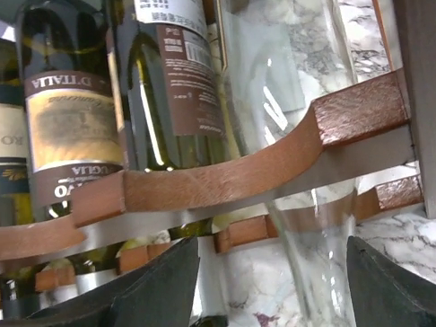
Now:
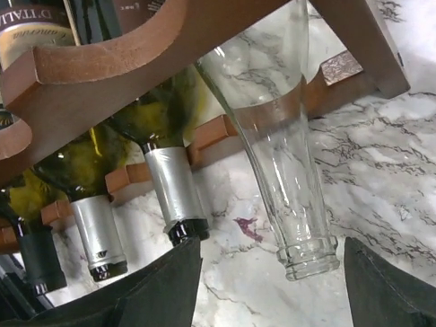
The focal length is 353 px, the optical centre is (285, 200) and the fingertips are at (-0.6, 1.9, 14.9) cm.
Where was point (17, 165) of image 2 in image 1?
[48, 257]
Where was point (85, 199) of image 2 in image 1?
[93, 274]
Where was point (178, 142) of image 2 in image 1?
[208, 229]
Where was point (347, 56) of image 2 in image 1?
[404, 184]
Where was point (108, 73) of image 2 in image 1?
[192, 203]
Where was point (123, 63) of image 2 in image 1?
[209, 194]
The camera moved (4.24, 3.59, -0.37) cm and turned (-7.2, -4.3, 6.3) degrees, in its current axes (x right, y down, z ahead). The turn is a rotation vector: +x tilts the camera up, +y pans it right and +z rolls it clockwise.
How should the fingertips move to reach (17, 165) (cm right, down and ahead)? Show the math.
Same point in image 1: (48, 257)
Lens distortion: small
Corrected for the turn = (48, 257) rotated by (7.2, 4.3, -6.3) degrees = (93, 233)
Shift in x = 93 - 17 = 76 px
Pixels from centre = 93 - 285 = -192 px
Depth = (focal length × move right - pixels from centre × move ahead) / shift = (353 × 4.24 - (-192) × (-0.37)) / 76 = (1496.72 - 71.04) / 76 = 1425.68 / 76 = 18.8 cm
Right of the camera ≈ -14.5 cm
Down from the camera ≈ -1.9 cm
From the fingertips = (right, down, depth) - fingertips = (-14.5, -1.9, 18.8) - (-0.6, 1.9, 14.9) = (-13.9, -3.8, 3.9) cm
Between the fingers? no
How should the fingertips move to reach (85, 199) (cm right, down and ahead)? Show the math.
Same point in image 1: (93, 274)
Lens distortion: small
Corrected for the turn = (93, 274) rotated by (7.2, 4.3, -6.3) degrees = (136, 245)
Shift in x = 136 - 85 = 51 px
Pixels from centre = 136 - 285 = -149 px
Depth = (focal length × move right - pixels from centre × move ahead) / shift = (353 × 4.24 - (-149) × (-0.37)) / 51 = (1496.72 - 55.13) / 51 = 1441.59 / 51 = 28.3 cm
Right of the camera = (x - centre x) × depth / focal length = (85 - 285) × 28.3 / 353 = -16.0 cm
Down from the camera = (y - centre y) × depth / focal length = (199 - 200) × 28.3 / 353 = -0.1 cm
From the fingertips = (right, down, depth) - fingertips = (-16.0, -0.1, 28.3) - (-0.6, 1.9, 14.9) = (-15.4, -2.0, 13.4) cm
Between the fingers? no
